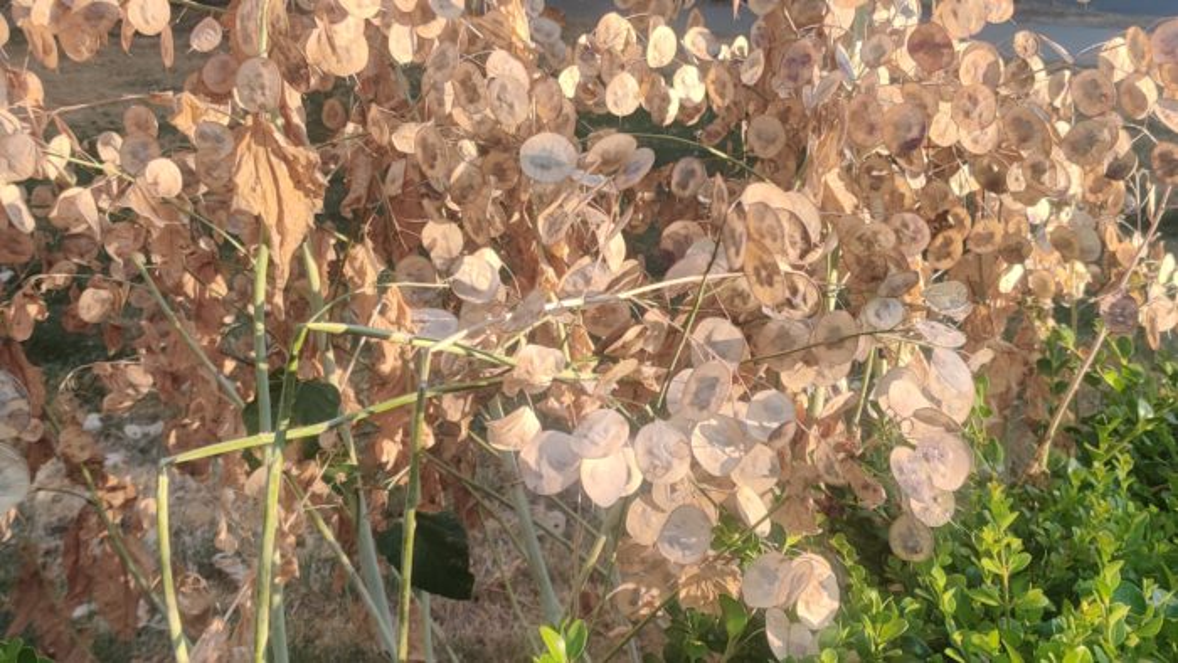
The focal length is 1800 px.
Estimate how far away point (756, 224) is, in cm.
83.2
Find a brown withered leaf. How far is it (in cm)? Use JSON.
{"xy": [276, 189], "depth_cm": 94.5}
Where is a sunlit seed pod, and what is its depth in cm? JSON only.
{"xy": [817, 593], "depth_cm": 87.9}
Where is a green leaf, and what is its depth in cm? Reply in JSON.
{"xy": [435, 554], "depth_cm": 113.5}
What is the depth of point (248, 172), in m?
0.934
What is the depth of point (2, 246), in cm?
113.5
